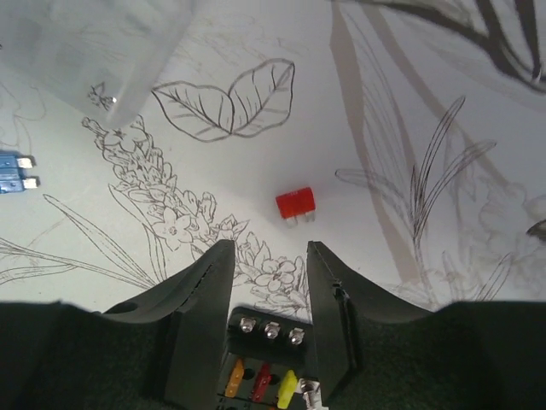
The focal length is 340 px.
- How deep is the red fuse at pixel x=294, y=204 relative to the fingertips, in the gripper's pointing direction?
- About 3.0 cm.
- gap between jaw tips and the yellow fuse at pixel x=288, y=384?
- About 8.7 cm.
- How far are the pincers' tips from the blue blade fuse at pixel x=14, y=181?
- About 12.4 cm.
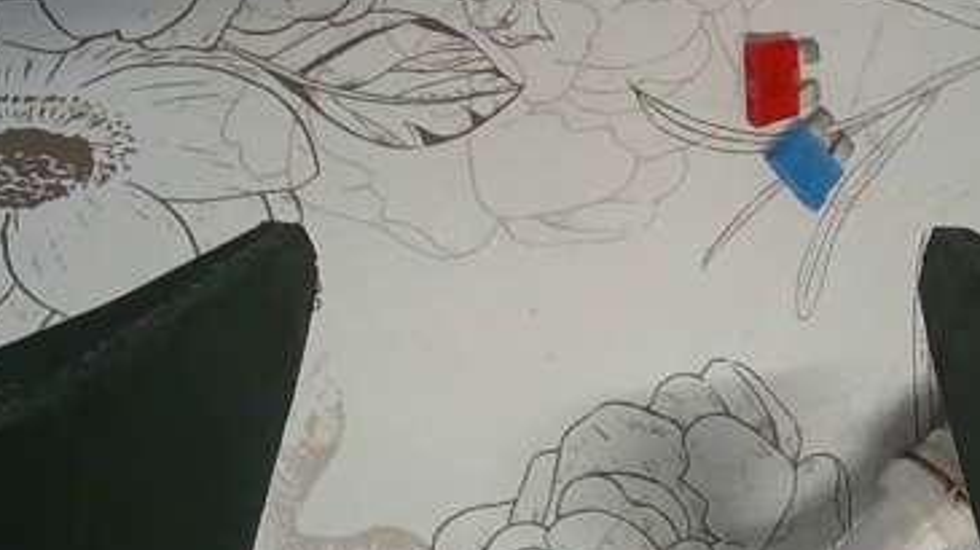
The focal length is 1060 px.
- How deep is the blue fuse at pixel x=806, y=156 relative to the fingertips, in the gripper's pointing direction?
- About 7.0 cm.
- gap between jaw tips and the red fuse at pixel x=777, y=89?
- About 10.3 cm.
